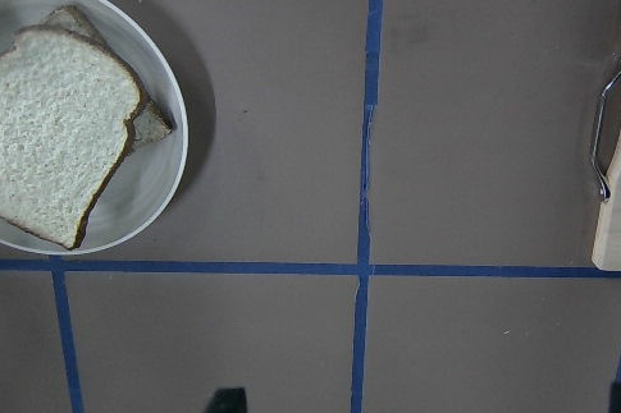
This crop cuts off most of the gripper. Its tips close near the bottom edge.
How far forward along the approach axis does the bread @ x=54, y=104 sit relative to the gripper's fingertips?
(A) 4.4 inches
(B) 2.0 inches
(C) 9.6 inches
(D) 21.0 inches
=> C
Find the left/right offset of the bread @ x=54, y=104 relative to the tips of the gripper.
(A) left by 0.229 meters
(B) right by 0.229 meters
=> A
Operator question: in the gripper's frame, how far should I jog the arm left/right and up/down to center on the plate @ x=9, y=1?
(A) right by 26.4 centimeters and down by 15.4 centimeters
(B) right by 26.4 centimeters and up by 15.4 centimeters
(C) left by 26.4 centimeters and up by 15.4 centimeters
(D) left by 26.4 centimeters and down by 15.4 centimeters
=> C
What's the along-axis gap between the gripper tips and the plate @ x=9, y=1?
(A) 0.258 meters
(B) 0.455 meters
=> A
